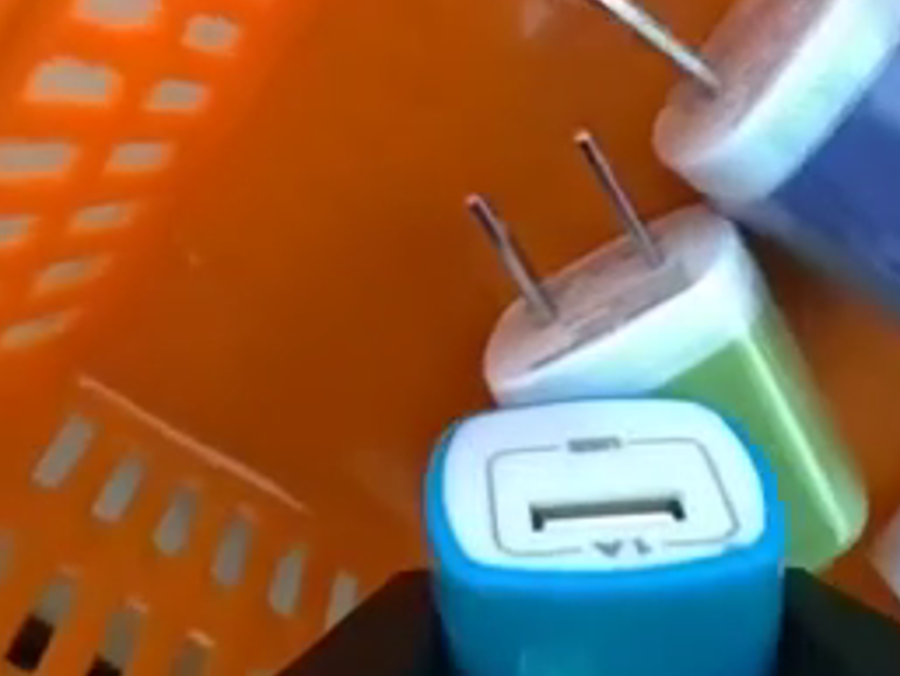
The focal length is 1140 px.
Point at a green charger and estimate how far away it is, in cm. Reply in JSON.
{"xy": [656, 320], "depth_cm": 10.3}
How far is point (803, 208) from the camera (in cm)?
10.0
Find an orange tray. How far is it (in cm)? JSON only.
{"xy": [33, 502], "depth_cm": 11.1}
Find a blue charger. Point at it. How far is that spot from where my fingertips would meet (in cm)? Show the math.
Where the fingertips would meet: at (612, 612), depth: about 11.0 cm
Blue charger: at (604, 502), depth: about 8.5 cm
Ahead = object depth - fingertip depth = 8.5 - 11.0 = -2.5 cm
Right of the fingertips: about -0.3 cm
Down from the fingertips: about -1.2 cm
Distance = sqrt(ahead^2 + right^2 + down^2) = sqrt((-2.5)^2 + (-0.3)^2 + (-1.2)^2) = 2.8 cm
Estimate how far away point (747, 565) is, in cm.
7.9
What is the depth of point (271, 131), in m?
0.125
